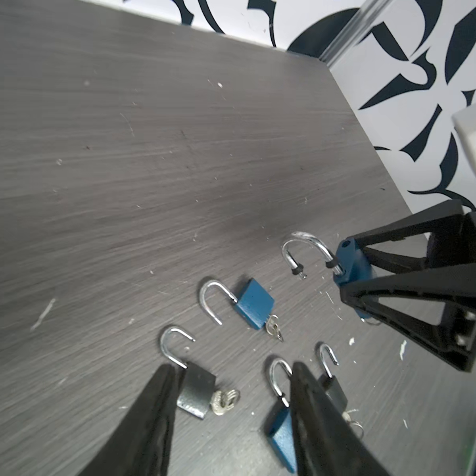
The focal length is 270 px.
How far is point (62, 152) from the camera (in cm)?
24.7
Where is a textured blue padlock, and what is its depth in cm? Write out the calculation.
Location: (256, 303)
Opposite edges: (242, 291), (268, 318)
Apparent span = √((268 − 242)² + (318 − 291)²) = 37 px
True span ≈ 3.8 cm
Distance from the camera = focal length × true span / apparent span = 270 × 3.8 / 37 = 27.7 cm
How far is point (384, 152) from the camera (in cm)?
67.1
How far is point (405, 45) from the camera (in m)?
0.594
